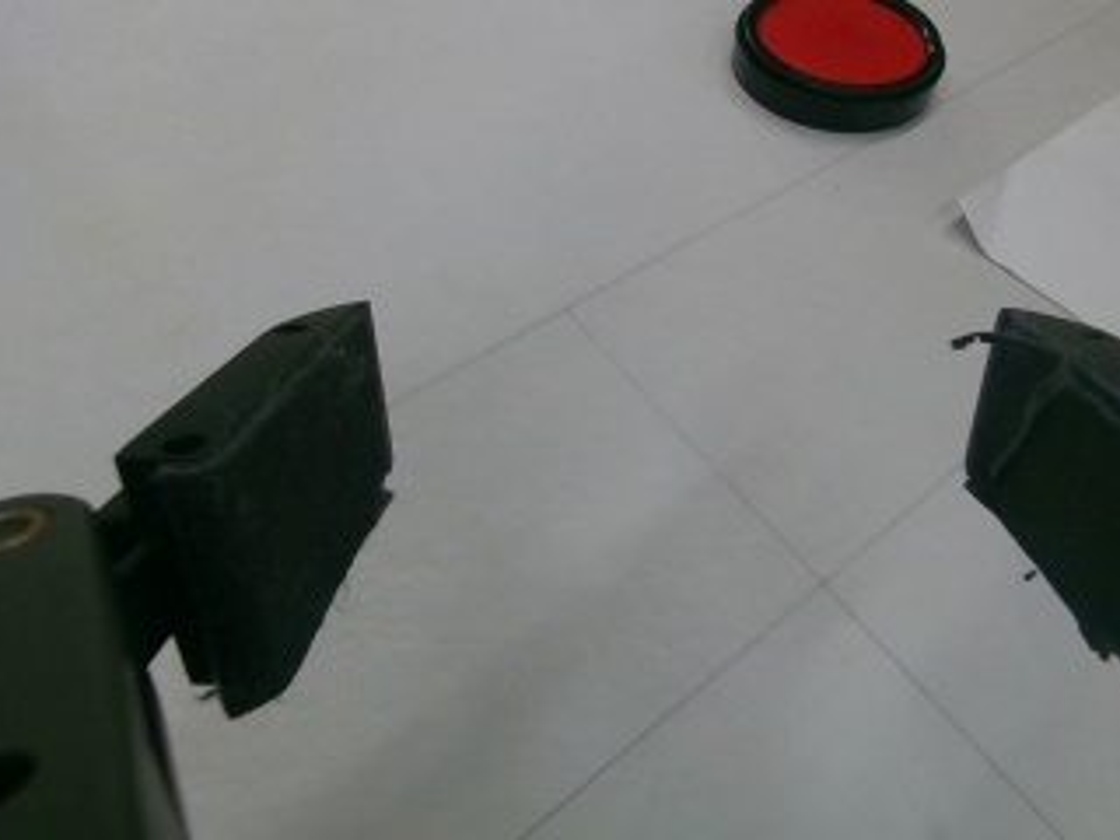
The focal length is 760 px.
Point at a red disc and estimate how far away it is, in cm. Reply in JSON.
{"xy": [848, 43], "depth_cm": 24.6}
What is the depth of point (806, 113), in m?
0.24
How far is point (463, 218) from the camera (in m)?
0.21
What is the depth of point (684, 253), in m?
0.21
